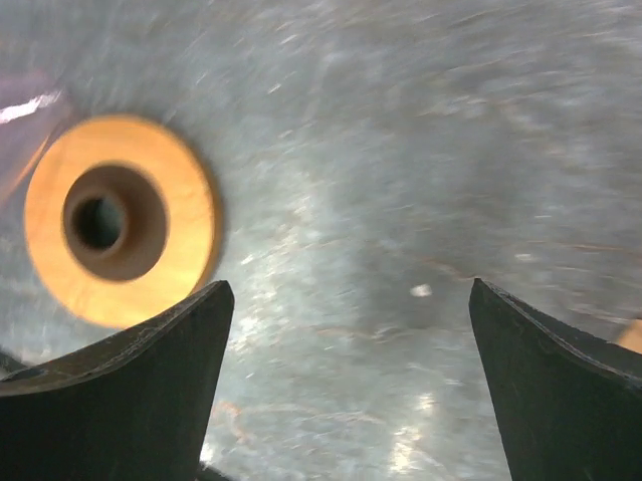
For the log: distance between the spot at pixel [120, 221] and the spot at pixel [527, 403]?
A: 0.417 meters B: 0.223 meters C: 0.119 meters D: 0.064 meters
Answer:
B
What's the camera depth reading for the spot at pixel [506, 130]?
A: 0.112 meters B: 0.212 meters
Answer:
B
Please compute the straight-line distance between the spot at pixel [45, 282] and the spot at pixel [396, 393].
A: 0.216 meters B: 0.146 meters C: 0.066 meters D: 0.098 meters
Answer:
A
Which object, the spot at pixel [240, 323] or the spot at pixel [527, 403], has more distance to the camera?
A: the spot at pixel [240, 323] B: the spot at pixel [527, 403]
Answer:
A
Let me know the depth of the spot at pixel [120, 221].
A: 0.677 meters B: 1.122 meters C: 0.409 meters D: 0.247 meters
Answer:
D
